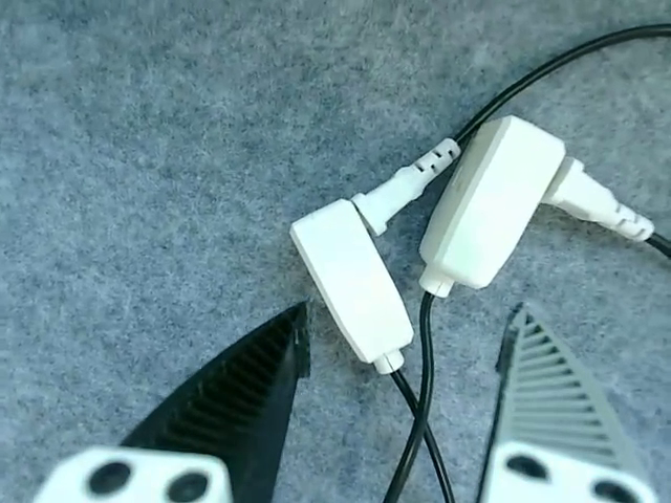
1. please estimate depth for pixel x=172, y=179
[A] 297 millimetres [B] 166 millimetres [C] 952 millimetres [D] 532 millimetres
B
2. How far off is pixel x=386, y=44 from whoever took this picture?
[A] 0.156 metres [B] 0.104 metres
A
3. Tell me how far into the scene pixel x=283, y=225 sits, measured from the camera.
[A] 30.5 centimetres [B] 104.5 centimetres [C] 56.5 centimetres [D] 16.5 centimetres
D
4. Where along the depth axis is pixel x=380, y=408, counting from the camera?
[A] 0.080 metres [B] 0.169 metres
B
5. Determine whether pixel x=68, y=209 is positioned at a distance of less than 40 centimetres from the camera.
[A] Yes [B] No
A
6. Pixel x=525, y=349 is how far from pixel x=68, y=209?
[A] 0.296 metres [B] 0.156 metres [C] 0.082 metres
B
